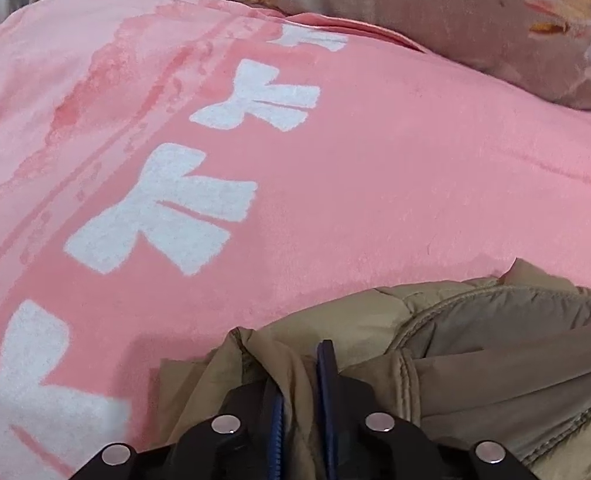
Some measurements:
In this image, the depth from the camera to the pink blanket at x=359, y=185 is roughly 9.3 inches.
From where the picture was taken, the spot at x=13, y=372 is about 4.9 inches away.
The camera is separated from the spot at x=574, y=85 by 14.6 inches.
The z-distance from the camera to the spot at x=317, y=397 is 3.7 inches.
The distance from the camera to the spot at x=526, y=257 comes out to 8.1 inches.
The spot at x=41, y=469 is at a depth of 3.8 inches.
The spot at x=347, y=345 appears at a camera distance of 5.5 inches.
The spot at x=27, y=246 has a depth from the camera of 7.0 inches.
